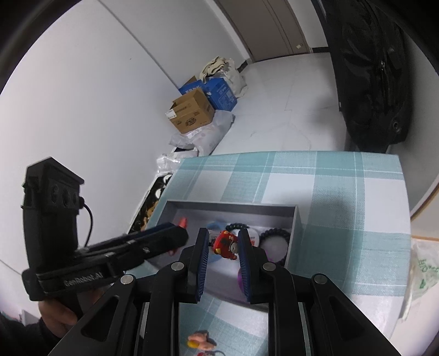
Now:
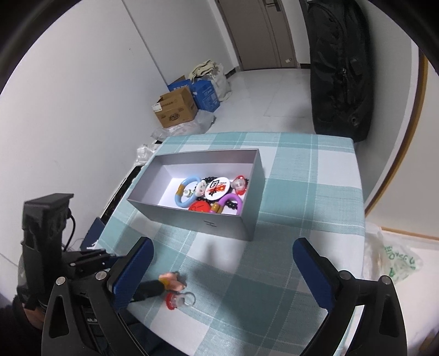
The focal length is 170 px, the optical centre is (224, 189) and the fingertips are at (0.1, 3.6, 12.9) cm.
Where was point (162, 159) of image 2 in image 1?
[176, 204]
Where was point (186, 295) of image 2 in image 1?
[216, 353]
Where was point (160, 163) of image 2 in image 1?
[175, 206]
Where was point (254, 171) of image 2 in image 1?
[294, 233]
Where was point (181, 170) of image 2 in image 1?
[201, 215]
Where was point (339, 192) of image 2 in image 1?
[388, 242]
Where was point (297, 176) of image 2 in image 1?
[339, 221]
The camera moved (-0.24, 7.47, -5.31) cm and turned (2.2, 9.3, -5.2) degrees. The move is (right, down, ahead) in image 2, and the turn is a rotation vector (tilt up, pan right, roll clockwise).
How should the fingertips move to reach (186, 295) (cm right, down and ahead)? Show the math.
Same point in image 1: (216, 353)
Lens distortion: too large to triangulate
Depth by eye ≈ 17.5 cm
Right of the camera ≈ -4.6 cm
Down from the camera ≈ 13.0 cm
Offset = (right, down, depth) - fingertips = (-4.6, 13.0, 17.5) - (0.1, 3.6, 12.9) = (-4.7, 9.4, 4.6) cm
Would the fingertips close on that exact spot? no
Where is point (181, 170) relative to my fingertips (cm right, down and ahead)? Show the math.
Same point in image 1: (201, 215)
Lens distortion: small
Corrected for the turn = (201, 215) rotated by (-2.2, -9.3, 5.2) degrees = (169, 219)
Disparity in y = 219 - 170 = 49 px
Pixels from centre = 219 - 189 = 30 px
Depth = (focal length × move down - pixels from centre × move ahead) / disparity = (170 × 7.47 - 30 × (-5.31)) / 49 = (1269.9 - (-159.3)) / 49 = 1429.2 / 49 = 29.2 cm
Right of the camera ≈ -7.5 cm
Down from the camera ≈ -3.5 cm
Offset = (right, down, depth) - fingertips = (-7.5, -3.5, 29.2) - (0.1, 3.6, 12.9) = (-7.6, -7.1, 16.3) cm
Would the fingertips close on that exact spot? no
